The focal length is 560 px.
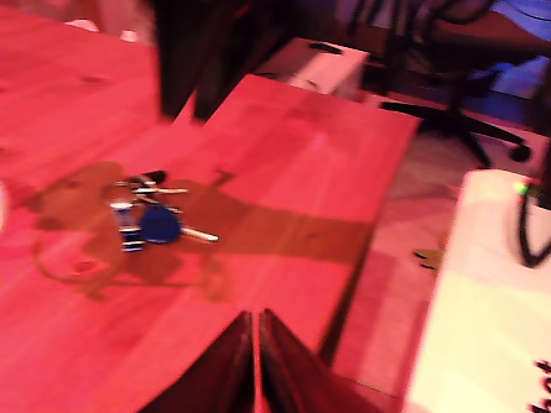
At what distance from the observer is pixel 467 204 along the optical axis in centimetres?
43.8

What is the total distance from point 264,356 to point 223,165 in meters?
0.405

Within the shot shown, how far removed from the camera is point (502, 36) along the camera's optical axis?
2197 millimetres

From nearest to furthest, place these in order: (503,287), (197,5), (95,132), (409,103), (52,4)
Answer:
(197,5)
(503,287)
(95,132)
(52,4)
(409,103)

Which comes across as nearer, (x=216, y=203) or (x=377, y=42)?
(x=216, y=203)

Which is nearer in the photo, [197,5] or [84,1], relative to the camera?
[197,5]

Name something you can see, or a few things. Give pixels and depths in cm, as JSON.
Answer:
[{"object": "keys", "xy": [149, 219], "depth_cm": 40.4}, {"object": "white box", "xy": [525, 336], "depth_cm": 33.0}]

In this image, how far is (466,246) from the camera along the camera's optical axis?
0.396m

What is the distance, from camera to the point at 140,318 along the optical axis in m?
0.327

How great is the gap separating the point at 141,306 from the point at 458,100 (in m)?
2.458

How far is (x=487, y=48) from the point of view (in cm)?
221.2

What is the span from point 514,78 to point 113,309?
314.8cm

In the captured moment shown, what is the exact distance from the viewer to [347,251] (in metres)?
0.423

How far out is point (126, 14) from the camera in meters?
1.470

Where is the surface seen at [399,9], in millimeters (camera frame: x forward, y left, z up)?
(3193, -687, 1104)

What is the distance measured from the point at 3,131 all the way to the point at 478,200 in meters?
0.415

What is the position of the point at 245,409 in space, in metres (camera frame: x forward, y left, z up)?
(0.107, 0.006, -0.039)

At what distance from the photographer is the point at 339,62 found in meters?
2.018
